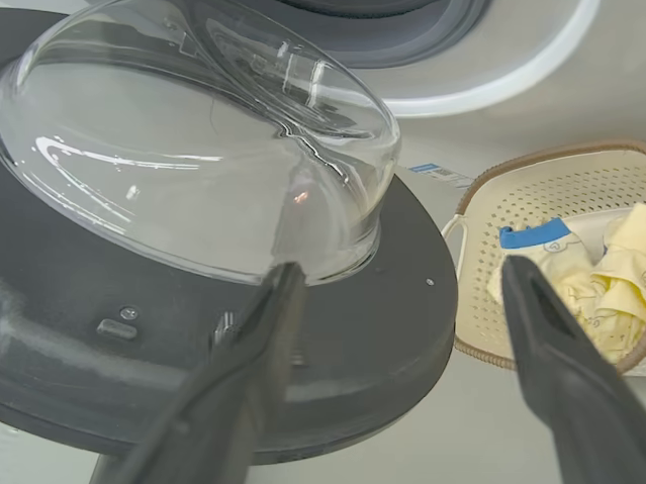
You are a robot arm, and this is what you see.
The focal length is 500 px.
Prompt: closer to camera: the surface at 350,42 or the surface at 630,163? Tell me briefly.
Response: It looks like the surface at 630,163 is nearer.

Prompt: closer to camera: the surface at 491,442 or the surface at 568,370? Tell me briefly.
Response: It looks like the surface at 568,370 is nearer.

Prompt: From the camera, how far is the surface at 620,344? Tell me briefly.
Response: That's 18.3 inches.

